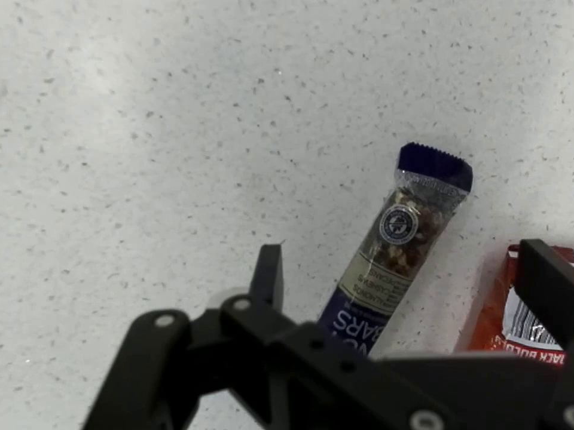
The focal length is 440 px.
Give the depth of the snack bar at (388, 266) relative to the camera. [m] 0.222 m from the camera.
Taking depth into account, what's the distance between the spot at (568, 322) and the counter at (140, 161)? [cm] roughly 17.9 cm
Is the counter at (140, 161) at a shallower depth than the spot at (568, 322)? no
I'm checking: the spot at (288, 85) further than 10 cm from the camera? yes
